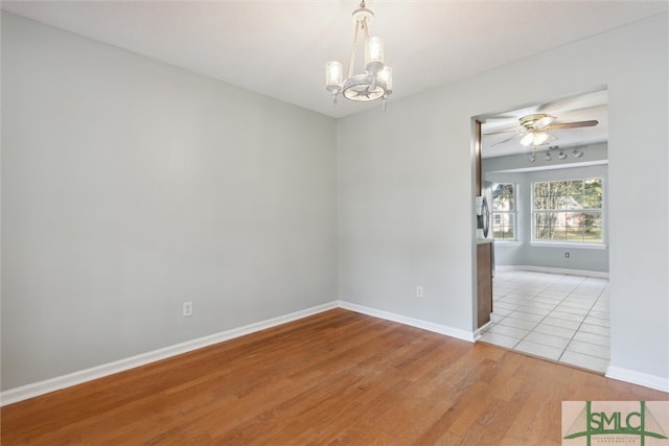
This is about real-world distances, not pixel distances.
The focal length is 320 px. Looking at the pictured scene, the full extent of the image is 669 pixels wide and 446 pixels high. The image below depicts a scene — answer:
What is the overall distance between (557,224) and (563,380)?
19.5 ft

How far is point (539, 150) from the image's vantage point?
6.55 m

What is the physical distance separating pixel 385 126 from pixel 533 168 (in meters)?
4.79

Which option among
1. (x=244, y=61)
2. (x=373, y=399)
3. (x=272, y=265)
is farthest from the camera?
(x=272, y=265)

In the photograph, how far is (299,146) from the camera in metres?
3.82

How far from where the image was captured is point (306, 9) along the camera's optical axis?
81.2 inches

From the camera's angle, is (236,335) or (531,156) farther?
(531,156)

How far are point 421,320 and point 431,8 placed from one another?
284 centimetres

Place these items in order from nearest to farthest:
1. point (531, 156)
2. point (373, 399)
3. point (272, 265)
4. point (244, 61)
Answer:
point (373, 399)
point (244, 61)
point (272, 265)
point (531, 156)

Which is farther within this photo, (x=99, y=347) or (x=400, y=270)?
(x=400, y=270)

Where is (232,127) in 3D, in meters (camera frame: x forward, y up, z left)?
(3.19, 0.96, 1.03)

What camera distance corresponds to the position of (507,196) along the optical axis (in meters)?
7.56

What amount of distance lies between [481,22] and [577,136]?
442 cm

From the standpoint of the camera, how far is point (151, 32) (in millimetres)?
2320

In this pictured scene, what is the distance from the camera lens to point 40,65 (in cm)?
217

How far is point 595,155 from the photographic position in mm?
5980

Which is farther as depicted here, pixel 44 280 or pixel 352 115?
pixel 352 115

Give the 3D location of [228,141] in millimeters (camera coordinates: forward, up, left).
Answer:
(3156, 817, 1063)

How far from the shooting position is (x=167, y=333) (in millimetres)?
2754

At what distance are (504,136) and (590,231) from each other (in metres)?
3.42

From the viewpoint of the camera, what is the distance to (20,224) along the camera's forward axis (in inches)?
82.3

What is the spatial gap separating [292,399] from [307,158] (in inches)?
106

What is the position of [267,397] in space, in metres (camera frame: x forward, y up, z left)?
(2.10, -1.17, 0.45)
